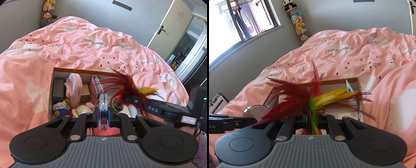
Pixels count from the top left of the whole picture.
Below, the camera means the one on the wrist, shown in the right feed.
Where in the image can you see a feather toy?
[299, 98]

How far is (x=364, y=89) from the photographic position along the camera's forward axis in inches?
13.94

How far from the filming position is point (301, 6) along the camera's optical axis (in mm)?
1778

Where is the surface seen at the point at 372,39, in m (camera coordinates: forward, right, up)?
(0.615, 0.475, 0.353)

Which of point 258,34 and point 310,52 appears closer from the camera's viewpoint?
point 310,52

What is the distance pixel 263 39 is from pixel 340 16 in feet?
5.104

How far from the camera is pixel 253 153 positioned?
36 millimetres

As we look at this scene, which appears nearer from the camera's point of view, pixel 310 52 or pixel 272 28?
pixel 310 52

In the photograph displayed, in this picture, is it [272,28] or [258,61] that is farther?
[272,28]

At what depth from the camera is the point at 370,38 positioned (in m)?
0.608

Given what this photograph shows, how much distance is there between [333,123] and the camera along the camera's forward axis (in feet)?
0.248

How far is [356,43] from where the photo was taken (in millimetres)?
610

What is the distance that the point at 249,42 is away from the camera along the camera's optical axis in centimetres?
125.6

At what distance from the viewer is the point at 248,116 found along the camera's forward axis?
0.142m

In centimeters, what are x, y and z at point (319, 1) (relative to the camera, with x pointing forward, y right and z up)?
(155.4, 16.0, 174.3)

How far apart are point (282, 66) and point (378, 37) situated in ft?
2.710

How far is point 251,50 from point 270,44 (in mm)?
408

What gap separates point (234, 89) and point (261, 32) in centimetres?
109.0
